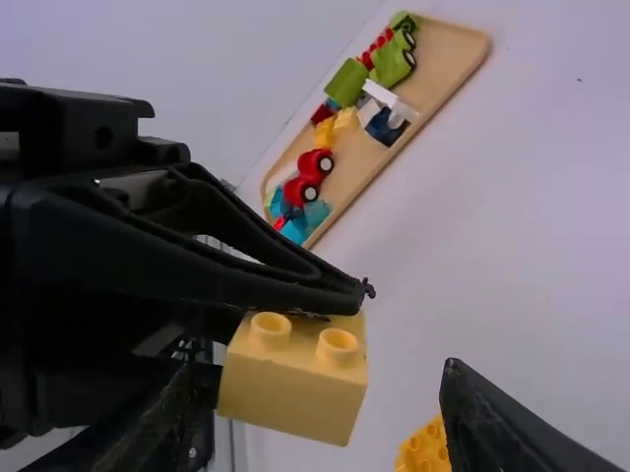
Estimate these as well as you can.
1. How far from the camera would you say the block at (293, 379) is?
about 0.085m
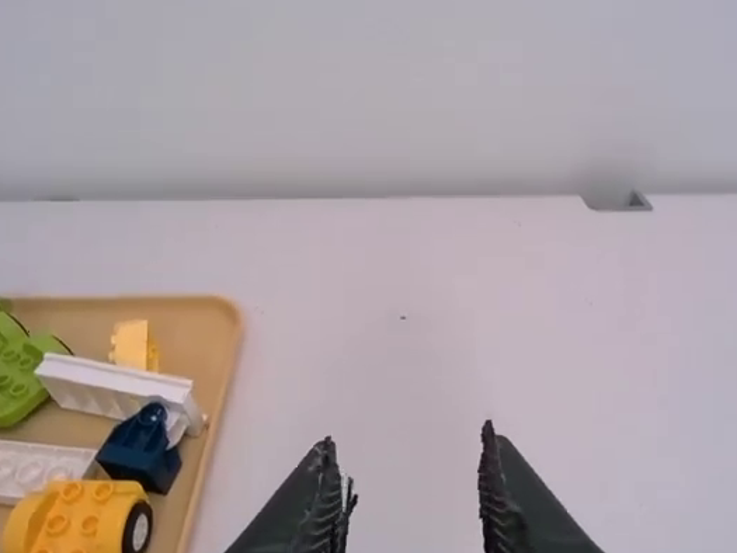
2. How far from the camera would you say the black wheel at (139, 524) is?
about 0.271m
